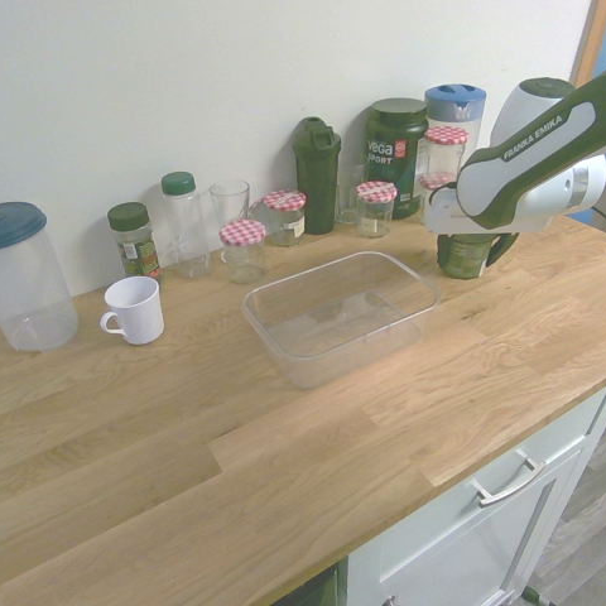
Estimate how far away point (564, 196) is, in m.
0.592
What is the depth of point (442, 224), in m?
0.792
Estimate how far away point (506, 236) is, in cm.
82.9
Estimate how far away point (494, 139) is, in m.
0.678
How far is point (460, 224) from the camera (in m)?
0.793
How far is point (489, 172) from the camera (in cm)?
57.7
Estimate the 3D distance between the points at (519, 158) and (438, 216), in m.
0.245
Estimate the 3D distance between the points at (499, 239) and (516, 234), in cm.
3.3
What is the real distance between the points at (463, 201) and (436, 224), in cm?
17.2
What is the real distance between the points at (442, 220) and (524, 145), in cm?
26.3
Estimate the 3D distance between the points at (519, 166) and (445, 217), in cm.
24.5
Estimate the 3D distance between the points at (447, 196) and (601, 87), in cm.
32.2
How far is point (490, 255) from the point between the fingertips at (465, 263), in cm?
4.4
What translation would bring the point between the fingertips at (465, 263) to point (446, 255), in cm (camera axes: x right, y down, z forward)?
-4.6, -1.0, -3.4
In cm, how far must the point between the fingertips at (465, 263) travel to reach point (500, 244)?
7.2
